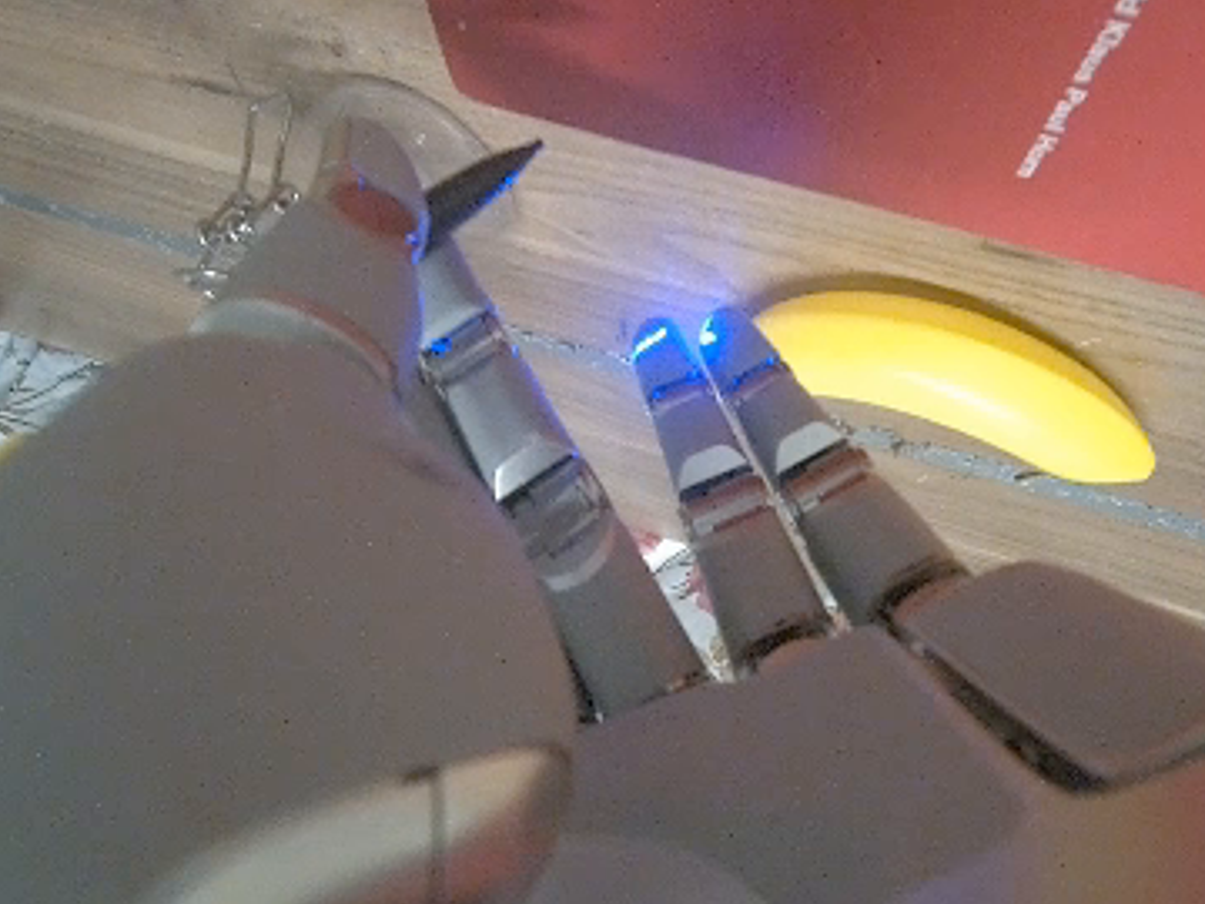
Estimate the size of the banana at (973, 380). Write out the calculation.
Physical size: about 14.0 cm
Opposite edges: (764, 309), (1147, 439)
Size in pixels = sqrt((1147 - 764)^2 + (439 - 309)^2) = 404 px
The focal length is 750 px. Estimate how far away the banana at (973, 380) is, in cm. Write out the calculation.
Distance from the camera = focal length * physical size / size in pixels = 750 * 14.0 / 404 = 26.0 cm
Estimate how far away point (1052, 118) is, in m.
0.145
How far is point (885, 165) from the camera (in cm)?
16.8
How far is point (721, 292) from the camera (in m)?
0.290
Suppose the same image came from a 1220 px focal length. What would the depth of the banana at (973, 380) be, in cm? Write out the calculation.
Distance from the camera = focal length * physical size / size in pixels = 1220 * 14.0 / 404 = 42.3 cm
